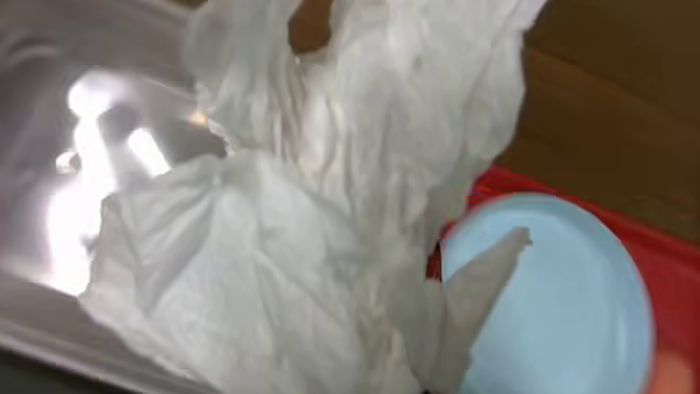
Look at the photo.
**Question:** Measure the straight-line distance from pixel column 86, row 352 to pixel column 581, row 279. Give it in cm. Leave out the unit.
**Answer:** 36.4

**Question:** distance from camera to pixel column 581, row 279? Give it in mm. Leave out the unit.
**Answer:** 352

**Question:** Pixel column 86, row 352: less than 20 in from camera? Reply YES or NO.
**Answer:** YES

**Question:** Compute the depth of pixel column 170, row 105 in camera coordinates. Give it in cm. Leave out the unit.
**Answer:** 33.5

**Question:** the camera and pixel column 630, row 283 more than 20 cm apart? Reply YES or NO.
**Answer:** YES

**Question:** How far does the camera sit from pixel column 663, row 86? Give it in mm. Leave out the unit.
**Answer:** 392

